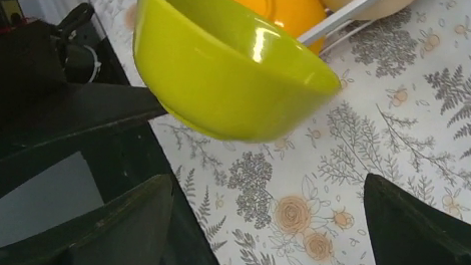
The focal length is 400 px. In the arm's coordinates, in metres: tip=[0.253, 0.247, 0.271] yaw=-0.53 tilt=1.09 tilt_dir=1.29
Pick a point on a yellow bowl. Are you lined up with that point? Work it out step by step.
Yellow bowl: pixel (222, 67)
Spot straight below the gripper: (387, 191)
Gap right in the picture ≈ -0.012 m
Gap up in the picture ≈ 0.043 m
Picture right, in the arm's axes = (cos(yaw), sin(yaw)) = (cos(-0.53), sin(-0.53)) = (0.863, -0.506)
Picture up, in the arm's axes = (-sin(yaw), cos(yaw)) = (0.506, 0.863)
Move = gap right × picture right + gap up × picture up = -0.012 × (0.863, -0.506) + 0.043 × (0.506, 0.863) = (0.011, 0.043) m
Goal = tip + move = (0.253, 0.247) + (0.011, 0.043) = (0.264, 0.290) m
Length of the move = √(0.011² + 0.043²) = 0.044 m
Lined up (within 0.02 m)? 0.044 ≥ 0.02, so no
